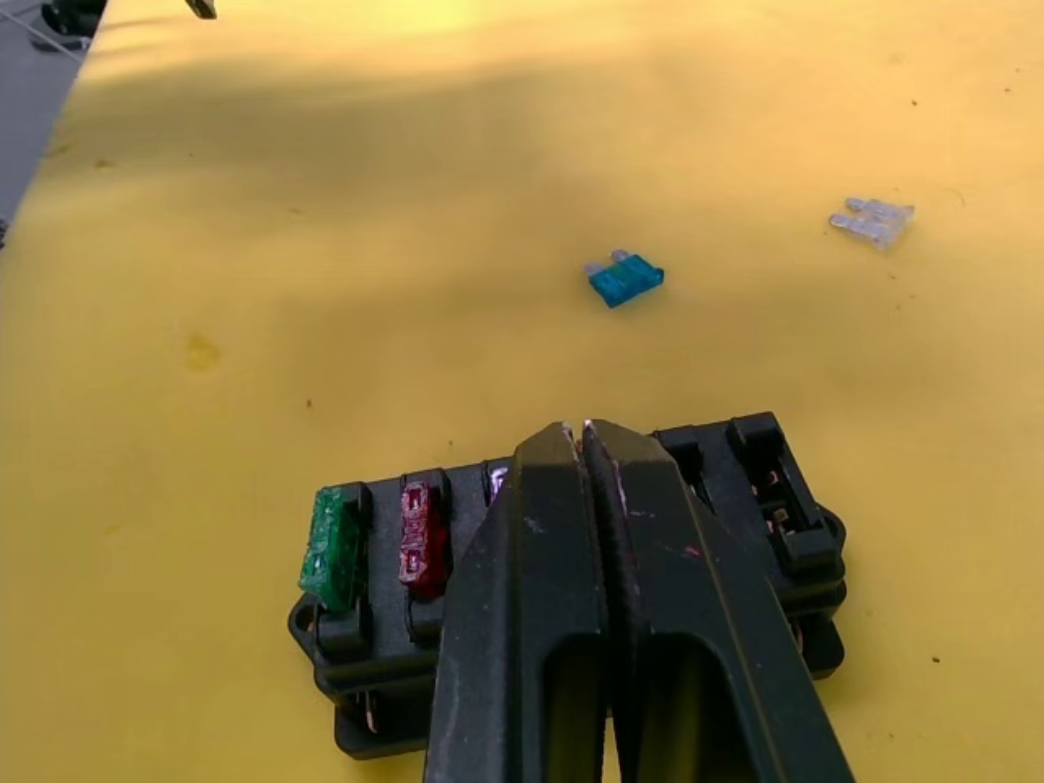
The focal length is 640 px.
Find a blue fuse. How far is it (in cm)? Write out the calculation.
Position in the image: (617, 281)
Edge pixels: (596, 288), (646, 263)
Size in pixels = sqrt((646 - 596)**2 + (288 - 263)**2) = 56 px
Actual size ~ 1.6 cm
Distance from the camera = focal length * actual size / size in pixels = 640 * 1.6 / 56 = 18.3 cm
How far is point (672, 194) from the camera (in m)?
0.211
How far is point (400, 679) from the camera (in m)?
0.108
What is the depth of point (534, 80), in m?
0.259
